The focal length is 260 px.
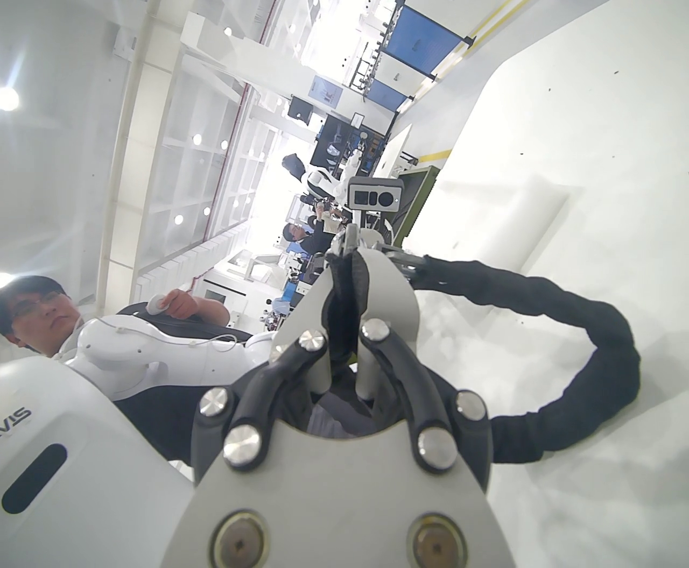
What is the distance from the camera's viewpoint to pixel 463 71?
2900 mm

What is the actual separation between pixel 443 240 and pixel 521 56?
0.361 meters

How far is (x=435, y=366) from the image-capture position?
36.9 cm

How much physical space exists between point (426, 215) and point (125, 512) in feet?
2.137

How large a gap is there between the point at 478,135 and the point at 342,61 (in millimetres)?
5955

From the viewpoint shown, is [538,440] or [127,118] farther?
[127,118]

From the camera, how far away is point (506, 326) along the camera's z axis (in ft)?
0.912

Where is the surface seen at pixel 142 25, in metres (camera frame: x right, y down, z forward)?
(-2.398, -2.981, 2.745)

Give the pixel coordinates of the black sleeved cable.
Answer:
[512, 286]

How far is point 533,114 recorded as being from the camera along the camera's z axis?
351 mm

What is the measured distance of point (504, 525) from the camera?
7.72 inches

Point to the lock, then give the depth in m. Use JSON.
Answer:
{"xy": [602, 328], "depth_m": 0.156}

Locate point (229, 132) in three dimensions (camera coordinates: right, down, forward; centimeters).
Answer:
(-241.7, -299.7, 534.4)

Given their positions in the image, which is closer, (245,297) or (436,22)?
(436,22)

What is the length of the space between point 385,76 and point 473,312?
5.060 metres

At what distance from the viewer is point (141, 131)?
3.272 m

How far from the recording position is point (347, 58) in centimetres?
484.0

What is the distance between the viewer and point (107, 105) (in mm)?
2899

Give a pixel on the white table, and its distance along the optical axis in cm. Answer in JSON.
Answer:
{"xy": [564, 133], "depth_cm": 28.8}

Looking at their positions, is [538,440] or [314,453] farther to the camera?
[538,440]
